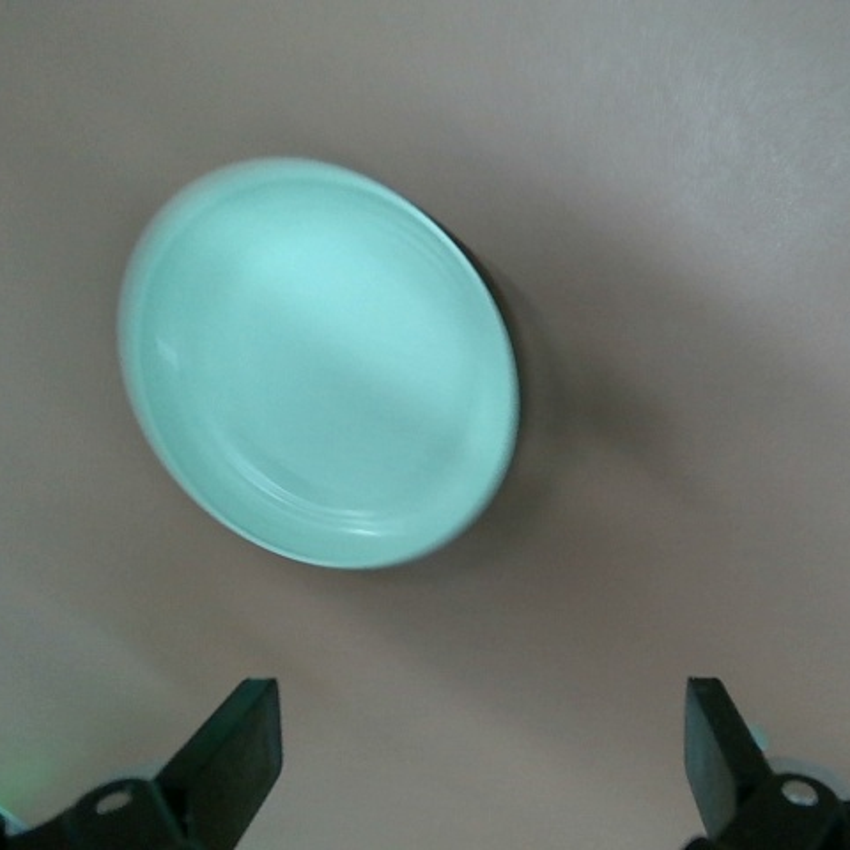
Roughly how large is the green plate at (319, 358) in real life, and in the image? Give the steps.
Real span ≈ 20.3 cm
Edges: (163, 210), (473, 519)
Apparent span = sqrt((473 - 163)^2 + (519 - 210)^2) = 438 px
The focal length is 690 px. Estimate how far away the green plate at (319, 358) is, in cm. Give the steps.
Distance = focal length * real span / apparent span = 690 * 20.3 / 438 = 32.0 cm
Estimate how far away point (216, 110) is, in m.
0.318
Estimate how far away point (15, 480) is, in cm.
41.3
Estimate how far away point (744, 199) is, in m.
0.291
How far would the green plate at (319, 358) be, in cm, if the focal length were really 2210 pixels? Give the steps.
Distance = focal length * real span / apparent span = 2210 * 20.3 / 438 = 102.4 cm
